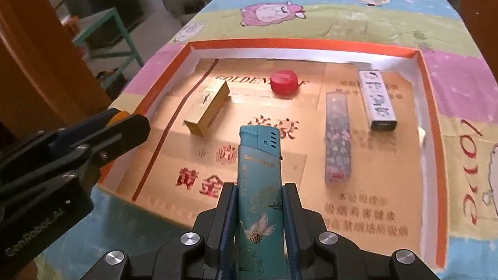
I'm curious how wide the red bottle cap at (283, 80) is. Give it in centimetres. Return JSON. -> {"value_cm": 3.0}
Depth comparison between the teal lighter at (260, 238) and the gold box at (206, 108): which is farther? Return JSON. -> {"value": "gold box"}
